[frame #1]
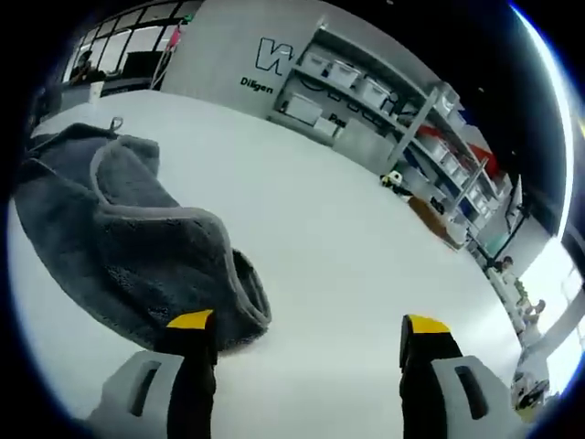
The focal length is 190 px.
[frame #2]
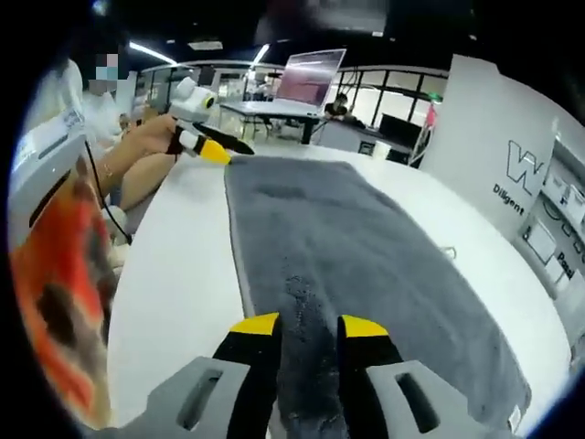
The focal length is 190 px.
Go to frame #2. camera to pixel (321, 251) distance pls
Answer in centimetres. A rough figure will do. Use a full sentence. Seen from the camera, pixel (321, 251) lies at a depth of 23 centimetres.
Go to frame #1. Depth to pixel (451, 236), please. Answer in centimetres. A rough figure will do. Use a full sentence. Pixel (451, 236) lies at roughly 71 centimetres from the camera.
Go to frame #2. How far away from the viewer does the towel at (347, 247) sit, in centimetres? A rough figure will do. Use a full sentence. The camera is separated from the towel at (347, 247) by 24 centimetres.
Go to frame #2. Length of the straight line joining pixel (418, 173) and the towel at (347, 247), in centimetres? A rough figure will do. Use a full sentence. A string stretched from pixel (418, 173) to the towel at (347, 247) would measure 86 centimetres.
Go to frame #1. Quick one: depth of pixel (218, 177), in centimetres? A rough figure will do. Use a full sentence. Pixel (218, 177) has a depth from the camera of 26 centimetres.
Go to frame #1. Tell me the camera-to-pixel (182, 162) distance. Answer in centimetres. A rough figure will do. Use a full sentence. Pixel (182, 162) sits 25 centimetres from the camera.
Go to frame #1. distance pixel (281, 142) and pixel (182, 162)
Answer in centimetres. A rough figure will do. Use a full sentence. The estimated distance from pixel (182, 162) to pixel (281, 142) is 40 centimetres.
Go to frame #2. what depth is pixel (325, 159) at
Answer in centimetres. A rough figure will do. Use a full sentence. Relative to the camera, pixel (325, 159) sits at a depth of 57 centimetres.
